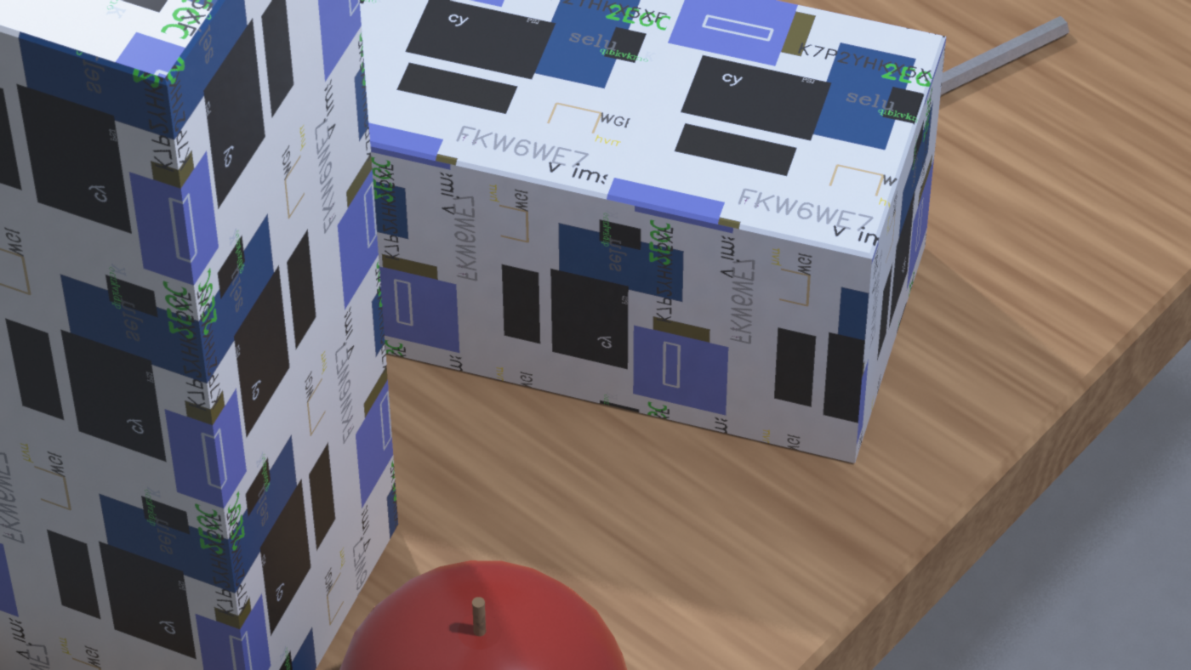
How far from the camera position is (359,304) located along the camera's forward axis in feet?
2.52

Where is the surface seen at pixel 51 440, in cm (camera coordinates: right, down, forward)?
(-10.6, 2.1, 73.6)

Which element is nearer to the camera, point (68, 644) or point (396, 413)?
point (68, 644)

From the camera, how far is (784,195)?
0.81 meters

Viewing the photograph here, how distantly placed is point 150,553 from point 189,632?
2.5 cm

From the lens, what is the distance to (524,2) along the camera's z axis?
84.3cm

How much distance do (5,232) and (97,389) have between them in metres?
0.04

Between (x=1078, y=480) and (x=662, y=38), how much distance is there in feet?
3.31

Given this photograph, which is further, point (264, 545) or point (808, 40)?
point (808, 40)

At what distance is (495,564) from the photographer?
0.78m

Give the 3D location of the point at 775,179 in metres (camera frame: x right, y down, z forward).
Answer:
(0.039, -0.033, 0.809)

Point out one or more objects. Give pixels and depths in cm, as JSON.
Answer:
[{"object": "box", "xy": [654, 201], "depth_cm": 80.5}]

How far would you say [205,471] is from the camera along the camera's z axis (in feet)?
2.37

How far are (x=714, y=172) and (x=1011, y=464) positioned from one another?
104 millimetres

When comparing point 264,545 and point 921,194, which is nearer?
point 264,545

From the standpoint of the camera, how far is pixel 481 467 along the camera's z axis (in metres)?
0.85

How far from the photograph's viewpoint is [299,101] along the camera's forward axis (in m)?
0.70

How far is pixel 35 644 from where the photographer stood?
2.626 feet
